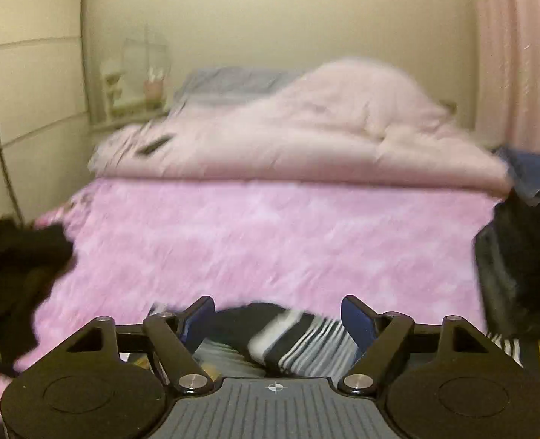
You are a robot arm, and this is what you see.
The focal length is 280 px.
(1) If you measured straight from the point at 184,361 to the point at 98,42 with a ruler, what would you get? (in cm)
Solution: approx. 222.1cm
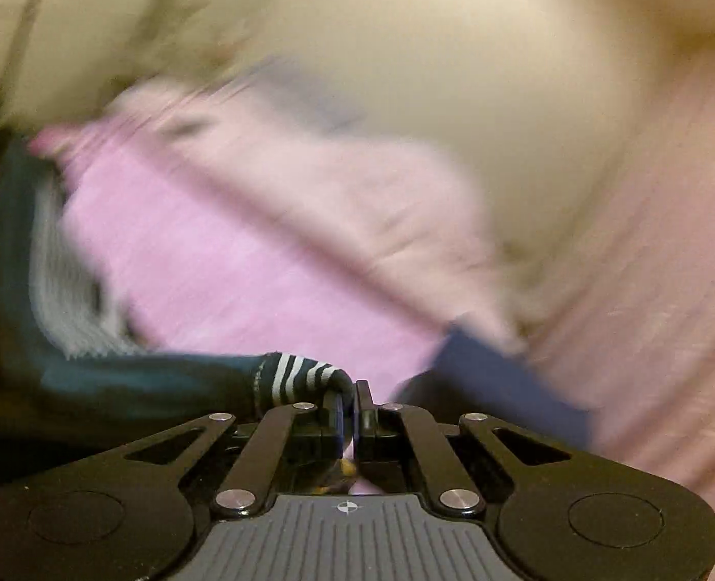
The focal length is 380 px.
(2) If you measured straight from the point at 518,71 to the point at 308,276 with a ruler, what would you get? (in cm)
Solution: approx. 126.8cm
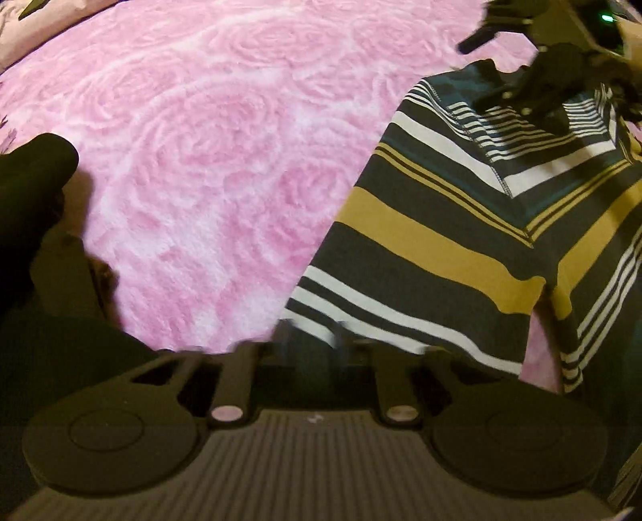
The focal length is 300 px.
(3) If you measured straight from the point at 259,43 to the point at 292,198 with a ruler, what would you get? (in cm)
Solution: approx. 20.7cm
